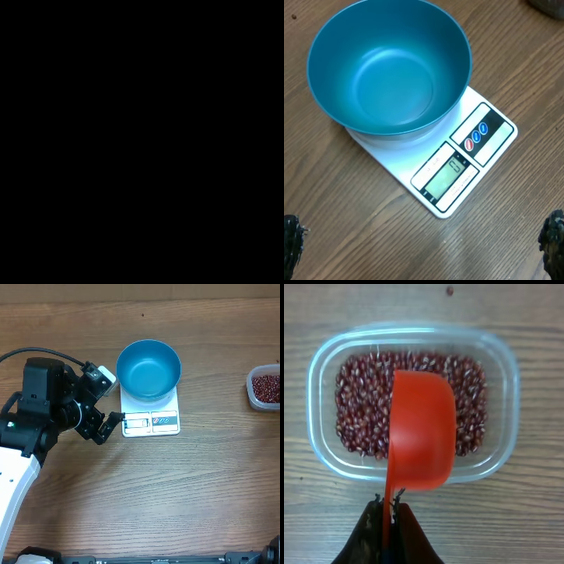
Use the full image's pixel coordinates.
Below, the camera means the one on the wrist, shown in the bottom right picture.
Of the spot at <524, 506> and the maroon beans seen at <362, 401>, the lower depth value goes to the maroon beans seen at <362, 401>.
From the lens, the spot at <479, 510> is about 28 centimetres away.
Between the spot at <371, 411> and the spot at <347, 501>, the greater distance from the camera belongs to the spot at <347, 501>.
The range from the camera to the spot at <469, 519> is 28 centimetres.
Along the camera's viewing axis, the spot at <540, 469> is 28 centimetres out.
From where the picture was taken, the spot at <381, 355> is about 21 centimetres away.
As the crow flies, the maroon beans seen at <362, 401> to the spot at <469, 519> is 17 centimetres.
